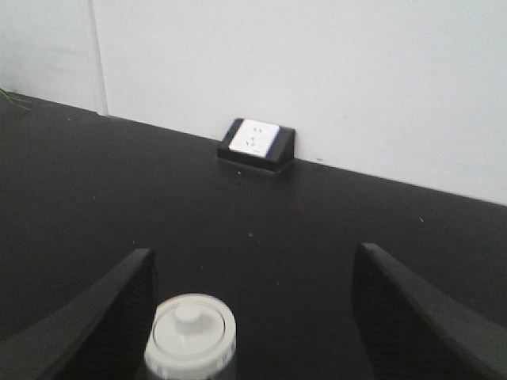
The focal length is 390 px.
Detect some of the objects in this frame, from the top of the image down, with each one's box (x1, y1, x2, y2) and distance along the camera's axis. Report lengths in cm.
- green plant: [0, 88, 31, 111]; 119.4 cm
- white round container: [144, 294, 236, 380]; 33.0 cm

